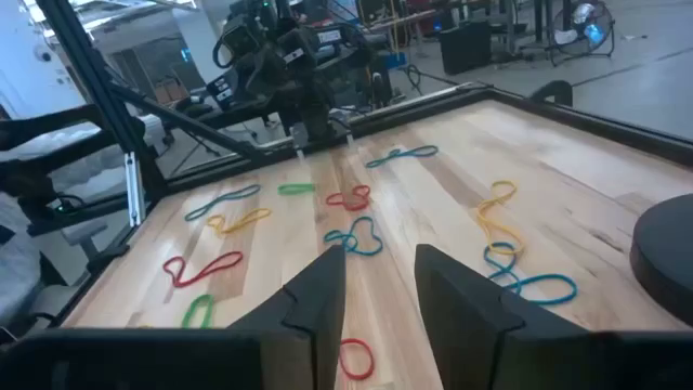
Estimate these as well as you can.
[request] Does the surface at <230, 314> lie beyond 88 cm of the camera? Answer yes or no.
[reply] No.
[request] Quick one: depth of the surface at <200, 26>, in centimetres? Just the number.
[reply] 450.5
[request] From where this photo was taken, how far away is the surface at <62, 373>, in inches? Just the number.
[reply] 1.4
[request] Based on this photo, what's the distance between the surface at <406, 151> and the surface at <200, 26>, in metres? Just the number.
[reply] 4.880
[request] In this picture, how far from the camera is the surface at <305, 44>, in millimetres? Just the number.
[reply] 524
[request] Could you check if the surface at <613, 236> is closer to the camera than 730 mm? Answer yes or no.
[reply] Yes.
